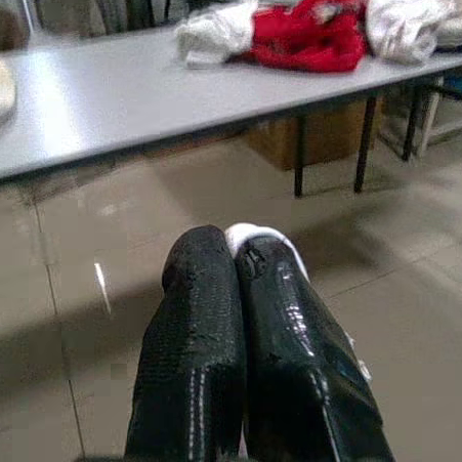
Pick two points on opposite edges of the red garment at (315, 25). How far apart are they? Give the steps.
Actual size ~ 16.9 cm
Edges: (254, 25), (359, 25)
Apparent size = 359 - 254 = 105 px
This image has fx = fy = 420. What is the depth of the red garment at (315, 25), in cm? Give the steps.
Depth = focal length * actual size / apparent size = 420 * 16.9 / 105 = 67.6 cm
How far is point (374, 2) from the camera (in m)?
0.707
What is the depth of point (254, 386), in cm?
6.3
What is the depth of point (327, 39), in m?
0.671
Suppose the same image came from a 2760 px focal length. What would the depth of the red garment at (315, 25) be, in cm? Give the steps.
Depth = focal length * actual size / apparent size = 2760 * 16.9 / 105 = 444.2 cm
